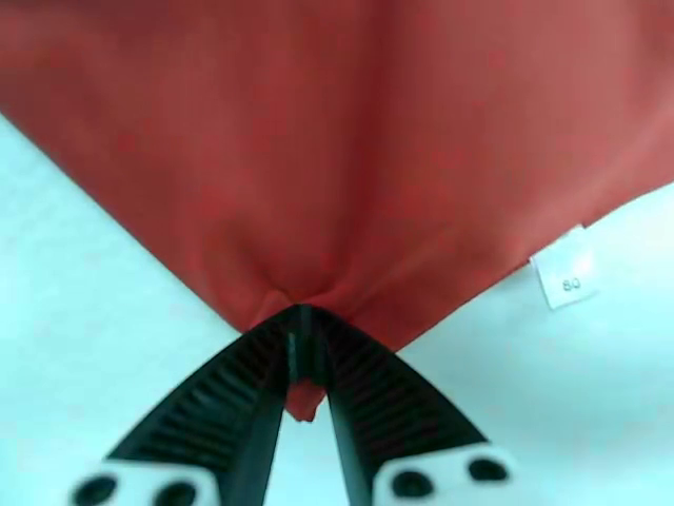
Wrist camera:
Looking through the camera, the small white tag at (x=570, y=278) is about 0.14 m away.
The small white tag at (x=570, y=278) lies at a distance from point (x=53, y=392) of about 0.17 m.
The camera is separated from point (x=663, y=404) by 0.15 m.
